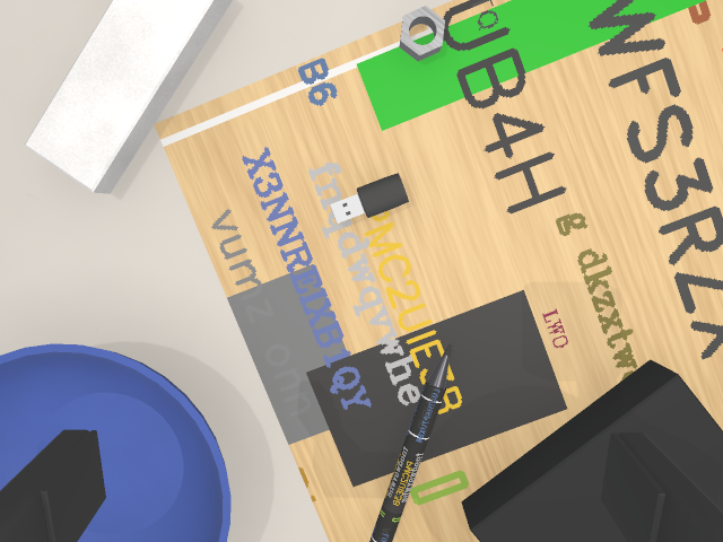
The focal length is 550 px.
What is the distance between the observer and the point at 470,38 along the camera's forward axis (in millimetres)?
217

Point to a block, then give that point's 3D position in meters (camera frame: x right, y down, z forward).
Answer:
(121, 86), at (-0.090, -0.069, 0.206)

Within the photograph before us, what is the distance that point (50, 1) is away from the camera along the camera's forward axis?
21.9 centimetres

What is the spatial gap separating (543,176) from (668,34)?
7.2cm

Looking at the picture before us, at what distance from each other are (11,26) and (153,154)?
75 mm

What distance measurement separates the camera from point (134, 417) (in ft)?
0.761

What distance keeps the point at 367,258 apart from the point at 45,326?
14.0 centimetres

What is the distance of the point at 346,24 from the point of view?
0.218 m

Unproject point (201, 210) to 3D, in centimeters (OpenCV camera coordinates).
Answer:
(-6.6, -2.5, 22.6)

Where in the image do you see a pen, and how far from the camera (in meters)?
(411, 452), 0.226 meters

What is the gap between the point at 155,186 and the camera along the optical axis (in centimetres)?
22.6

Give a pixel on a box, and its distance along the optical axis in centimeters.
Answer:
(576,460), 21.0 centimeters

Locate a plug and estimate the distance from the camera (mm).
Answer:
(372, 199), 212 mm

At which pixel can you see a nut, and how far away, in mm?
(426, 19), 211 mm

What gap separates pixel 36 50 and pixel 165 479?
18.4cm

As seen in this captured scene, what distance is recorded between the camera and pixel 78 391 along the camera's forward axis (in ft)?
0.752

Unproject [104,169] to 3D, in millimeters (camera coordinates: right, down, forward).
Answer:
(-98, -39, 210)

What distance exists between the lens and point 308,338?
0.231m

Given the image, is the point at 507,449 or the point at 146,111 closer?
the point at 146,111

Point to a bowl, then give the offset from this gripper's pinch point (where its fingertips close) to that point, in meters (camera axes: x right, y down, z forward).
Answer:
(133, 440), offset (-0.095, 0.031, 0.117)

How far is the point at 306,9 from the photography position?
21.7cm
